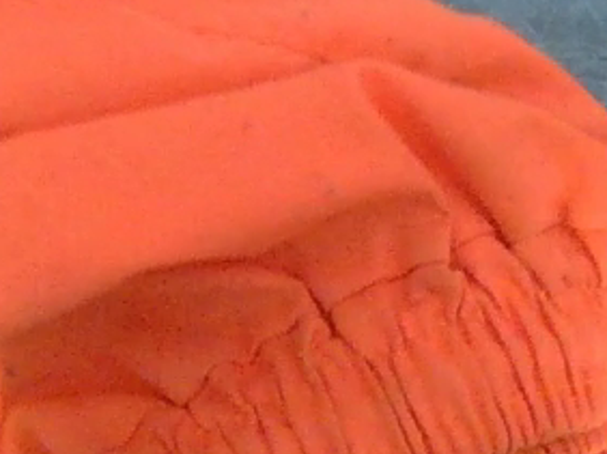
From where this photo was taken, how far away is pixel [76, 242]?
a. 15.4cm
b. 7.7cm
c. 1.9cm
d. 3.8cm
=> a
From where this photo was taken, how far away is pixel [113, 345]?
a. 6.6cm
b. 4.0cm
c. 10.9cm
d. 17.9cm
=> d
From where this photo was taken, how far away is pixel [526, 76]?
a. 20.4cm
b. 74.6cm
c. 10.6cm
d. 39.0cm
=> a
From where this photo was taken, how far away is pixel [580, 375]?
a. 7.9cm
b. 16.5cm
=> b
